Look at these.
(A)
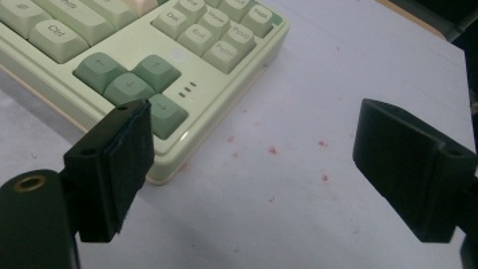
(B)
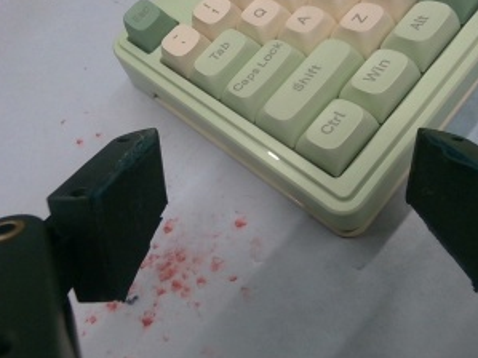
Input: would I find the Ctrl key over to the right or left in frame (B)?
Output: right
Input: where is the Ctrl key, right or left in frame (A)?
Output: left
